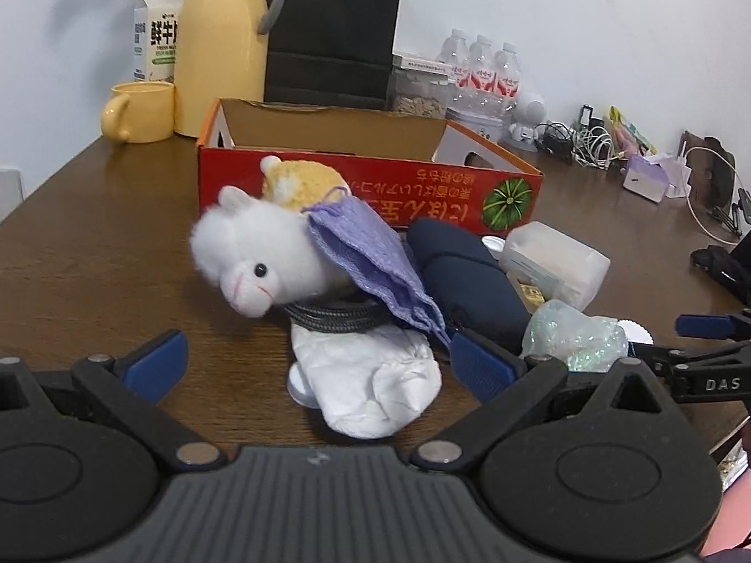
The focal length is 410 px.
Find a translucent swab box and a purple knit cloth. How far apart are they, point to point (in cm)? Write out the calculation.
Translucent swab box: pixel (554, 260), depth: about 28.5 cm
Purple knit cloth: pixel (367, 260), depth: about 20.7 cm
Offset in the image plane: about 15.9 cm
Depth offset = 28.5 - 20.7 = 7.8 cm
Total distance = sqrt(offset in the image plane^2 + depth offset^2) = sqrt(15.9^2 + 7.8^2) = 17.7 cm
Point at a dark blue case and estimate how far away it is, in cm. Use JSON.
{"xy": [466, 270], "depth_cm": 25.6}
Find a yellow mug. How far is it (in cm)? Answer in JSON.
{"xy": [139, 118], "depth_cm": 51.7}
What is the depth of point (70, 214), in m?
0.34
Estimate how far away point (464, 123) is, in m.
0.73
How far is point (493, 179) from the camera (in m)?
0.36
